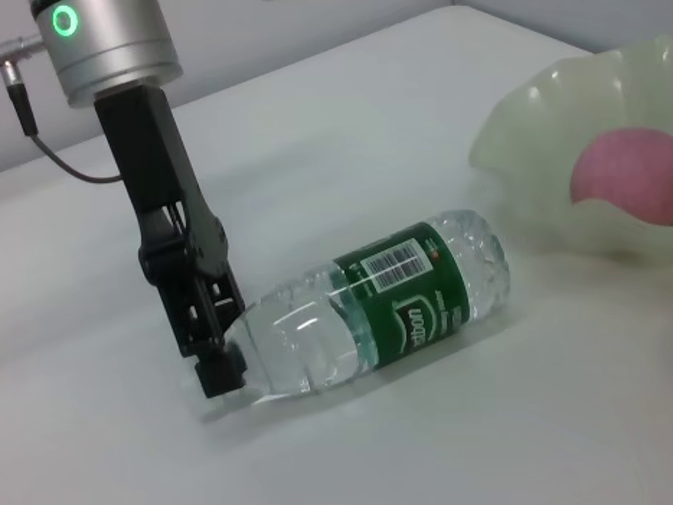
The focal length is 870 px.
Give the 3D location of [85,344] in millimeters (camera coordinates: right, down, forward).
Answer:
(-157, 58, 551)

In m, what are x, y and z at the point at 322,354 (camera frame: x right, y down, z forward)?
(-0.007, 0.050, 0.428)

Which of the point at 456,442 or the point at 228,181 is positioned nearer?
the point at 456,442

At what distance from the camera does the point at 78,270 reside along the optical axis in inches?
24.93

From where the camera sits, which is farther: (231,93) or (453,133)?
(231,93)

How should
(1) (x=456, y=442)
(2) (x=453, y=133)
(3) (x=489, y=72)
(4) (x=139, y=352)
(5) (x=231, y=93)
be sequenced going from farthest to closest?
(5) (x=231, y=93) > (3) (x=489, y=72) > (2) (x=453, y=133) > (4) (x=139, y=352) > (1) (x=456, y=442)

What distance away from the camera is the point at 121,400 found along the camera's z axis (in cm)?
49.4

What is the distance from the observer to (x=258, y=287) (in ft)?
1.829

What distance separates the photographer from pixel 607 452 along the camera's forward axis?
380mm

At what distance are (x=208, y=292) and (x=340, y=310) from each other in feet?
0.214

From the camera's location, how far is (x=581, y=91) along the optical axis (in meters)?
0.579

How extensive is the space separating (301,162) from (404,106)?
0.110 m

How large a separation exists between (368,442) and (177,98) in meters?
0.560

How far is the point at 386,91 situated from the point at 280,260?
25.7 centimetres

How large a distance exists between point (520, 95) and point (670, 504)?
300mm

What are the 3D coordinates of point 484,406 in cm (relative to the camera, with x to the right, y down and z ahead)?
(7.2, 7.5, 42.1)

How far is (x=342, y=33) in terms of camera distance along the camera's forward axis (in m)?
0.921

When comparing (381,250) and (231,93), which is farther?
(231,93)

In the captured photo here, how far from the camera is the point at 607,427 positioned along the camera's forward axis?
1.288 ft

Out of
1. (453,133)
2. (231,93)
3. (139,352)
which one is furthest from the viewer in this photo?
(231,93)

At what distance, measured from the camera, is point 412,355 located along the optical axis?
0.466 metres

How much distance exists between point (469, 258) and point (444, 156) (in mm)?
210

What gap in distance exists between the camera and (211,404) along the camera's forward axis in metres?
0.472
